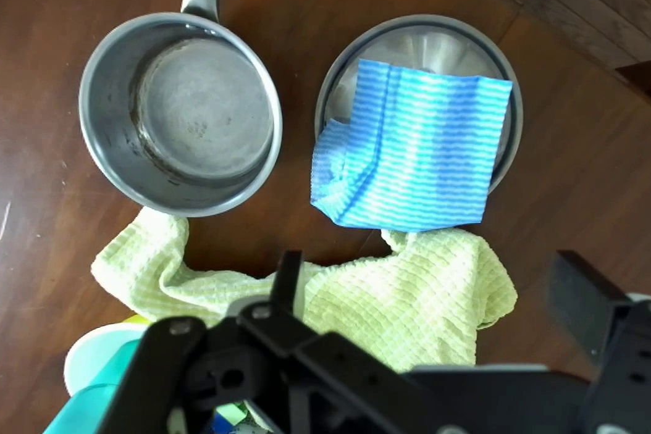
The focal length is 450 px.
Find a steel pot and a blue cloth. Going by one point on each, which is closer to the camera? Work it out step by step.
Steel pot: at (202, 107), depth ≈ 41.8 cm
Blue cloth: at (428, 150), depth ≈ 37.5 cm
Comparison: 37.5 < 41.8
Closer: blue cloth
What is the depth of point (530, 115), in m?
0.42
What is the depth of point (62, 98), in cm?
42.0
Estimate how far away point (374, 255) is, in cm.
47.1
